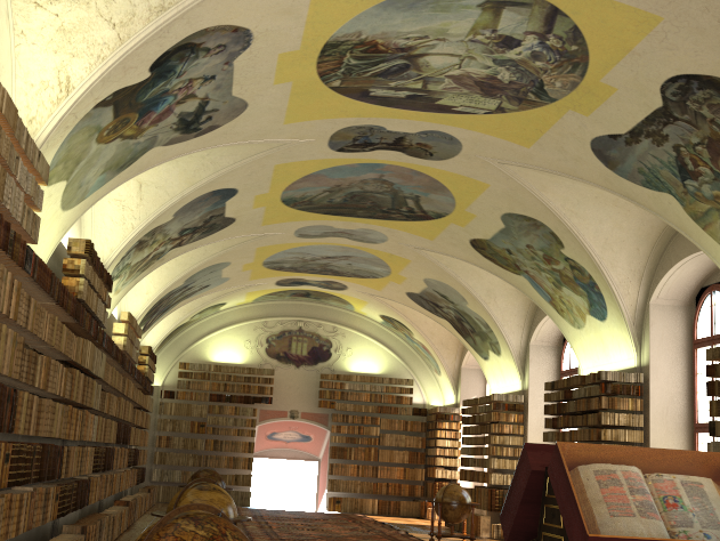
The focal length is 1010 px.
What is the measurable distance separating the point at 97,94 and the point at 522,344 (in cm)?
1858

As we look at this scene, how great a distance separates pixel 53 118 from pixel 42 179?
2.82 feet

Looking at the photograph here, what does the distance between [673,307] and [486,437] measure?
8946 millimetres

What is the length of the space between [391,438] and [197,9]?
26.7m

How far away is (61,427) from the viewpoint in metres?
14.2

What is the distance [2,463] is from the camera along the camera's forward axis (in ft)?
34.1

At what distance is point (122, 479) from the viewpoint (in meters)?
24.8

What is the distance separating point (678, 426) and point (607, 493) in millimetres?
14699

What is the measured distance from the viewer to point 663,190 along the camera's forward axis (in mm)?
16245

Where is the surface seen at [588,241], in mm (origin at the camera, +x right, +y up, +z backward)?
(4472, 575, -19950)

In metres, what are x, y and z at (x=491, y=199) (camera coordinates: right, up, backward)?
(2.65, 1.45, -20.51)

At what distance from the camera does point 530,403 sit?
27.9m

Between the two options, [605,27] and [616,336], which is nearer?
[605,27]

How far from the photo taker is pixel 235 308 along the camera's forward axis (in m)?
37.1

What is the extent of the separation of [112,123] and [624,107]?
7252 millimetres

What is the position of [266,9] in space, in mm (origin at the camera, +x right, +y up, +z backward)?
(-1127, 3140, -12079)

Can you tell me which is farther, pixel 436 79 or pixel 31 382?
pixel 436 79

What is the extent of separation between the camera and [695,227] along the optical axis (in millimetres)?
16403

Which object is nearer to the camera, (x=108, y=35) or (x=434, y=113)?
(x=108, y=35)

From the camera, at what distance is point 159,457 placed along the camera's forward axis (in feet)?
115

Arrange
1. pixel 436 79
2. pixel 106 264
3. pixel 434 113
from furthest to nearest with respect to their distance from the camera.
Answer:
pixel 106 264
pixel 434 113
pixel 436 79

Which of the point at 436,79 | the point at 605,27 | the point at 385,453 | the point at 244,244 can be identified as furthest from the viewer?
the point at 385,453

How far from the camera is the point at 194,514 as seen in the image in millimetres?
6329
